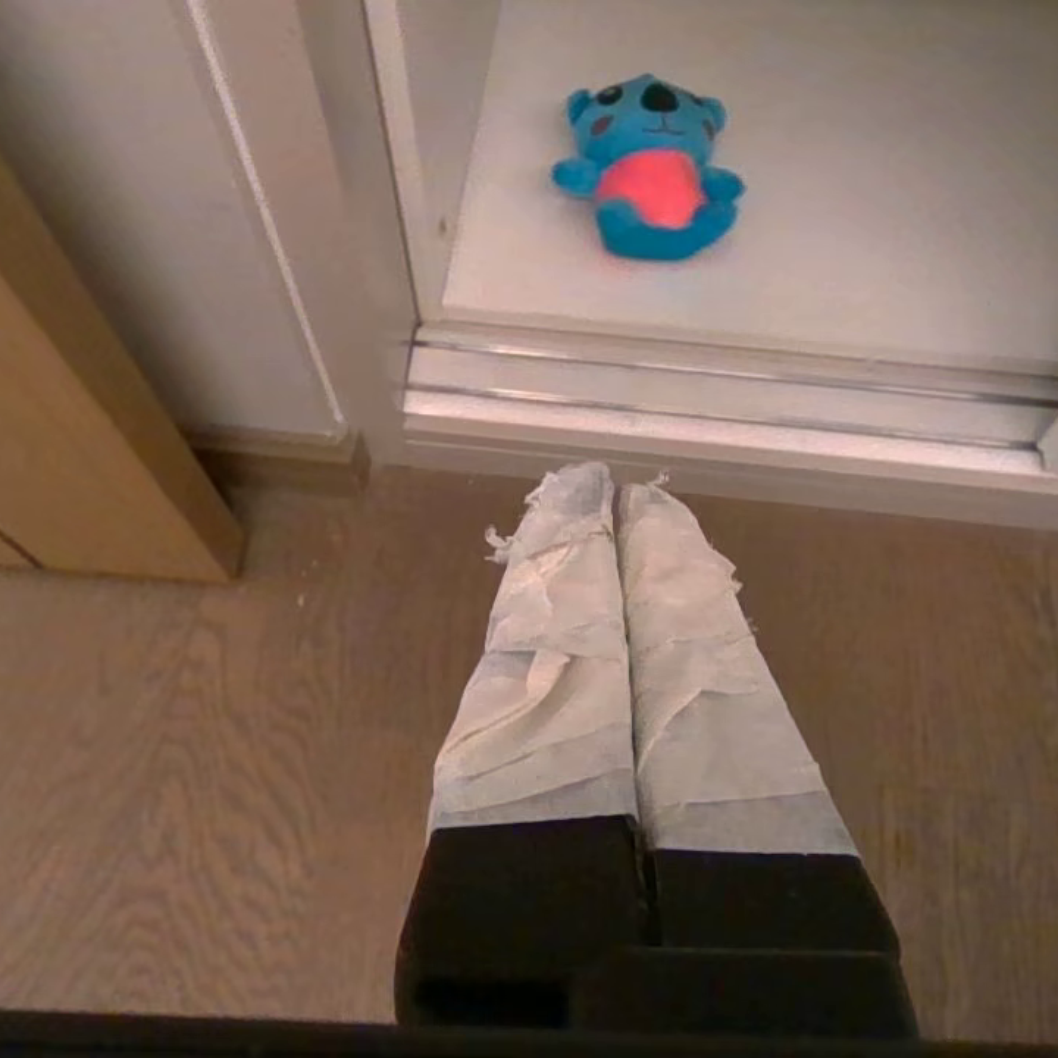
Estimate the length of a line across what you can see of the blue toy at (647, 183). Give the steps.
Actual size ≈ 15.0 cm
Opposite edges: (623, 82), (666, 259)
Size in pixels = sqrt((666 - 623)^2 + (259 - 82)^2) = 182 px
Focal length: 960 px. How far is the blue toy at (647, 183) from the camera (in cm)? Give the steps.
Depth = focal length * actual size / size in pixels = 960 * 15.0 / 182 = 79.1 cm
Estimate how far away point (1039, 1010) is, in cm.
60.1
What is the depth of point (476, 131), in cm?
87.8
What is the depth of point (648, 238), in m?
0.789
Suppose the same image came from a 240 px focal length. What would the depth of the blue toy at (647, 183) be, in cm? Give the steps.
Depth = focal length * actual size / size in pixels = 240 * 15.0 / 182 = 19.8 cm
